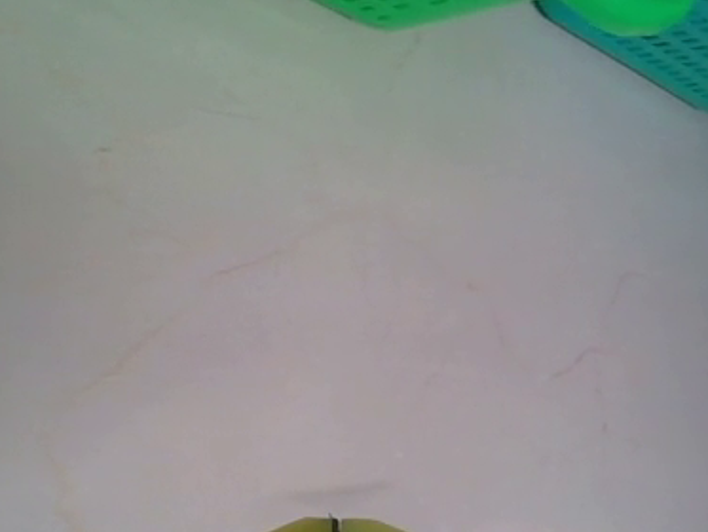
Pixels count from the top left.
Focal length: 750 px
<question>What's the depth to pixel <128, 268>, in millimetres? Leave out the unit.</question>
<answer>189</answer>
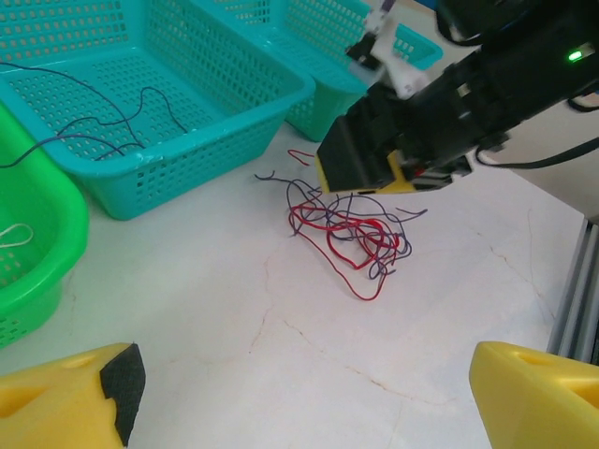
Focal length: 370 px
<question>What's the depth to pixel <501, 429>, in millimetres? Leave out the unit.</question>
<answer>81</answer>
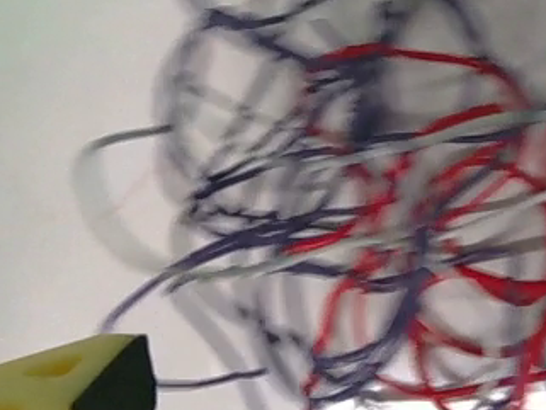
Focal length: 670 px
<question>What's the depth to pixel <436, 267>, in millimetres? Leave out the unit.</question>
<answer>167</answer>
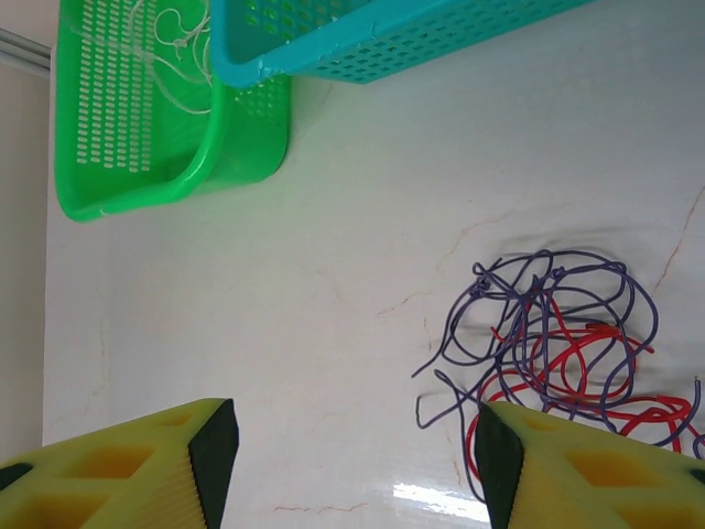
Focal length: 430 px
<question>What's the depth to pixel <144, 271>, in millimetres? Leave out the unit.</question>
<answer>496</answer>
